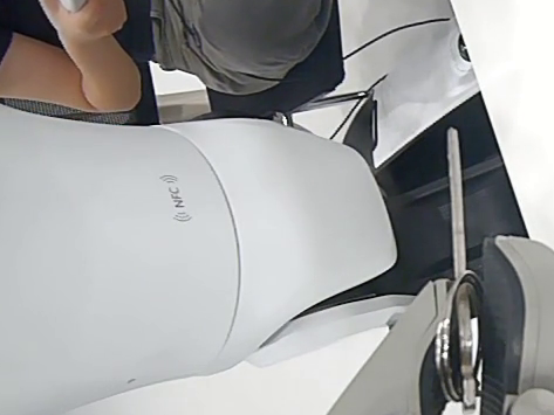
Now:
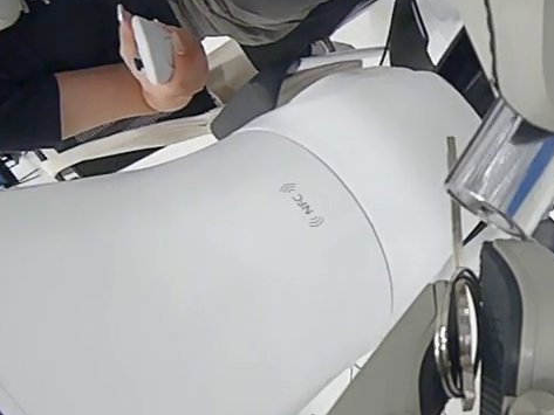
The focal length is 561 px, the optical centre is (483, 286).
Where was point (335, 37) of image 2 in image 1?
[296, 118]
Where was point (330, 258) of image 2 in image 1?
[181, 256]
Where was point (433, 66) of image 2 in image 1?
[374, 161]
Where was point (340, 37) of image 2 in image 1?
[301, 120]
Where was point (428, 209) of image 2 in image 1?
[299, 251]
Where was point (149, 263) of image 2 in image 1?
out of view
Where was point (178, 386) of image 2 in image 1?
out of view
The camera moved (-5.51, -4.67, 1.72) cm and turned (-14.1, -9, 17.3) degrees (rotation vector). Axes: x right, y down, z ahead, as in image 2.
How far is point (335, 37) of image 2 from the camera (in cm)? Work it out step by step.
Same point in image 1: (296, 118)
Lens distortion: small
Without the rotation = (296, 118) rotated by (14.1, 9, -17.3) degrees = (312, 23)
Parallax in x = 312 - 335 = -23 px
Pixels from centre = 312 - 483 = -171 px
Depth = (focal length · move right - pixels from centre · move ahead) / parallax = (561 · (-5.51) - (-171) · 1.72) / (-23) = (-3091.11 - (-294.12)) / (-23) = -2796.99 / (-23) = 121.6 cm
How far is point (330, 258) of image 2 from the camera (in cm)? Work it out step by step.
Same point in image 1: (181, 256)
Lens distortion: small
Without the rotation = (181, 256) rotated by (14.1, 9, -17.3) degrees = (264, 198)
Parallax in x = 264 - 330 = -66 px
Pixels from centre = 264 - 483 = -219 px
Depth = (focal length · move right - pixels from centre · move ahead) / parallax = (561 · (-5.51) - (-219) · 1.72) / (-66) = (-3091.11 - (-376.68)) / (-66) = -2714.43 / (-66) = 41.1 cm
